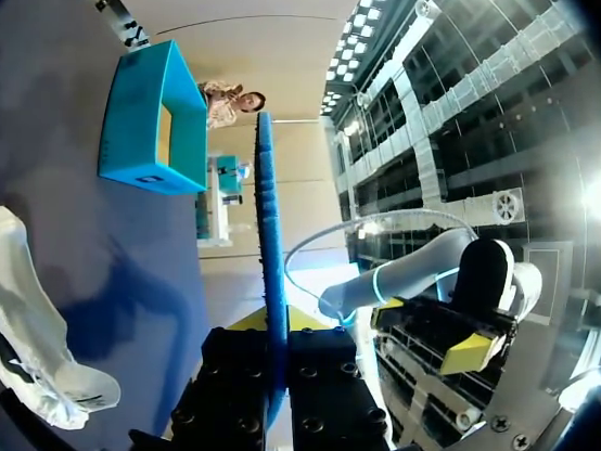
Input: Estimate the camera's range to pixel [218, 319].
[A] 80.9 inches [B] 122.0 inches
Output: A
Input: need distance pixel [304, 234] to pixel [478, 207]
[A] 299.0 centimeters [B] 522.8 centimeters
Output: A
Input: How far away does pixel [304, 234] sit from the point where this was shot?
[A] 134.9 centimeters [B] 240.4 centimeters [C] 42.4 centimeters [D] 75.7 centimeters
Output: B
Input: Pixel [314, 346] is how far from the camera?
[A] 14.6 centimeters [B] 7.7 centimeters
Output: B
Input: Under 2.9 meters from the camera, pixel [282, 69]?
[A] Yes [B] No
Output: A
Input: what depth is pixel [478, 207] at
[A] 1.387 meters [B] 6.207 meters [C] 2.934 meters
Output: C
